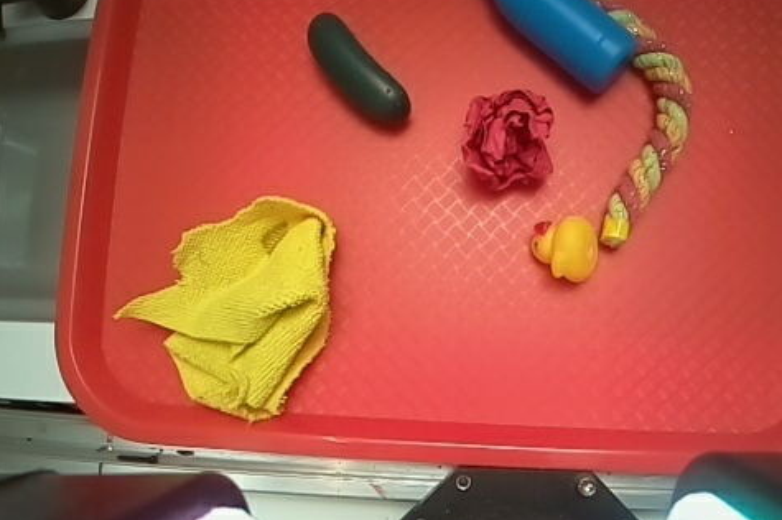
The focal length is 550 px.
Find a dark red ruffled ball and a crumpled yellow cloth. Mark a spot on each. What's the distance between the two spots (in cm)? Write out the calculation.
Dark red ruffled ball: at (506, 139), depth ~ 24.7 cm
Crumpled yellow cloth: at (246, 305), depth ~ 25.7 cm
Gap across the image ~ 14.4 cm
Depth gap = 25.7 - 24.7 = 1.0 cm
Distance = sqrt(gap across the image**2 + depth gap**2) = sqrt(14.4**2 + 1.0**2) = 14.4 cm
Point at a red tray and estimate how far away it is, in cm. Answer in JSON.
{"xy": [435, 371], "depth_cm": 27.9}
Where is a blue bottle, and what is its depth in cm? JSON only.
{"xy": [550, 7], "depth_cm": 26.2}
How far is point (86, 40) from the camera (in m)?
0.297
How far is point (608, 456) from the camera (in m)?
0.260
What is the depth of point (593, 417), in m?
0.275
